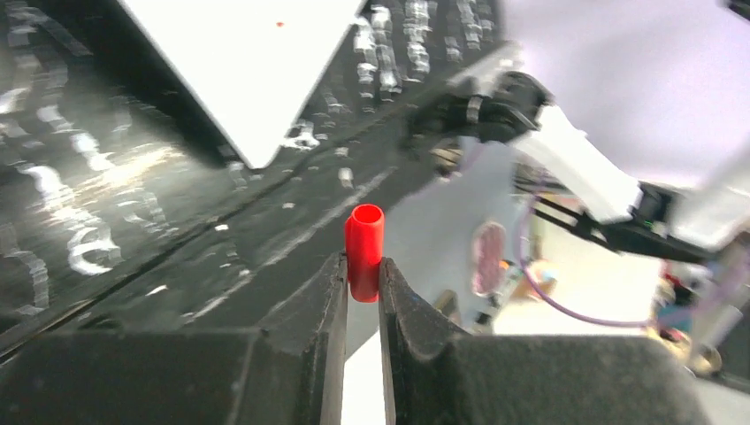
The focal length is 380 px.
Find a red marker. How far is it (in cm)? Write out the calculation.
Location: (365, 221)
Edges: (345, 252), (381, 254)
Size in the image = sqrt((381 - 345)^2 + (254 - 252)^2) = 36 px
Real size ≈ 1.2 cm
Distance from the camera = focal length * real size / size in the image = 380 * 1.2 / 36 = 12.7 cm
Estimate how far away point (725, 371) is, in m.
2.01
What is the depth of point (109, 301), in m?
0.30
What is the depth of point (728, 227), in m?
0.44
